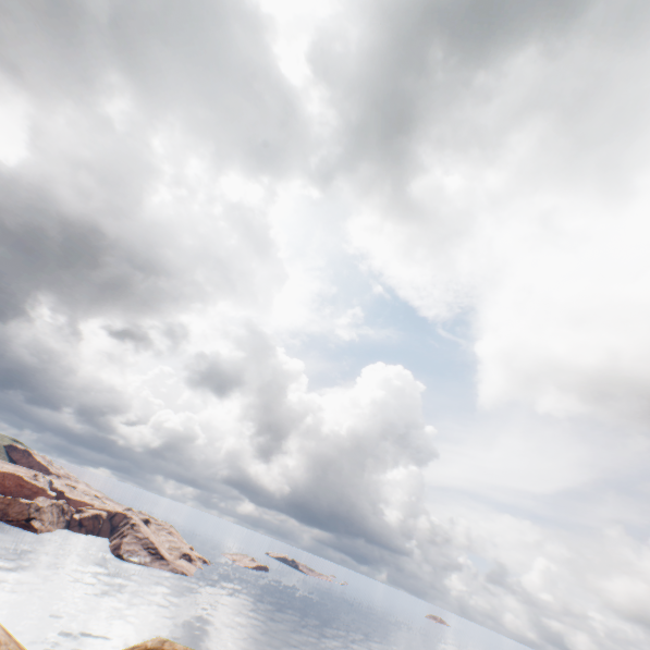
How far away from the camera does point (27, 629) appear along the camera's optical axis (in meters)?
61.8

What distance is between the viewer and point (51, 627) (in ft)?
214

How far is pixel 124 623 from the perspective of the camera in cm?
7705

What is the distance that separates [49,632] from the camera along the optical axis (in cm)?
6355

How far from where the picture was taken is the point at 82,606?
77.5m

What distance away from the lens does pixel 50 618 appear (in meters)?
68.0

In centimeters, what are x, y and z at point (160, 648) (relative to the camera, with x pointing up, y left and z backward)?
(-566, 290, -619)

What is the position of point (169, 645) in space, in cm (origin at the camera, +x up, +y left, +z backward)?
(-571, 280, -630)

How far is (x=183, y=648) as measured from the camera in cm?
622

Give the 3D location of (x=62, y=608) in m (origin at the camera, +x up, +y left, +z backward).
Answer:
(-58.66, 54.92, -73.83)

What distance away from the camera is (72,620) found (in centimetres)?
7049

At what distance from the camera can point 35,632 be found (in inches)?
2442
